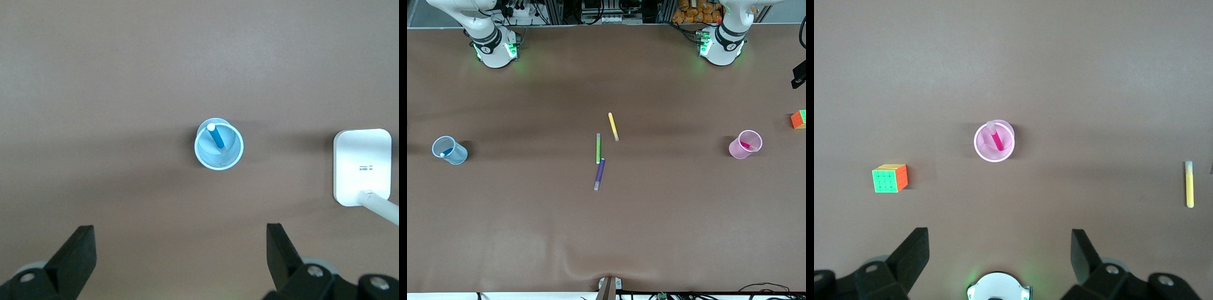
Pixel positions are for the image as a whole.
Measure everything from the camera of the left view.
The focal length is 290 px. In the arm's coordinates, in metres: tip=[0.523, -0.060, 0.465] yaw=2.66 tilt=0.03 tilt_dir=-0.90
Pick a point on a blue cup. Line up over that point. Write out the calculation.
Blue cup: at (219, 143)
Going straight down, the gripper lands at: (197, 133)
Error right in the picture ≈ 0.043 m
Error up in the picture ≈ -0.028 m
Picture right, in the arm's axes = (cos(yaw), sin(yaw)) = (cos(2.66), sin(2.66)) = (-0.886, 0.463)
Picture up, in the arm's axes = (-sin(yaw), cos(yaw)) = (-0.463, -0.886)
Move = error right × picture right + error up × picture up = 0.043 × (-0.886, 0.463) + (-0.028) × (-0.463, -0.886) = (-0.025, 0.045) m
New position = tip + move = (0.523, -0.060) + (-0.025, 0.045) = (0.498, -0.015) m
Distance to move = √((-0.025)² + 0.045²) = 0.051 m
Lined up before the move (within 0.02 m)? 0.051 ≥ 0.02, so no
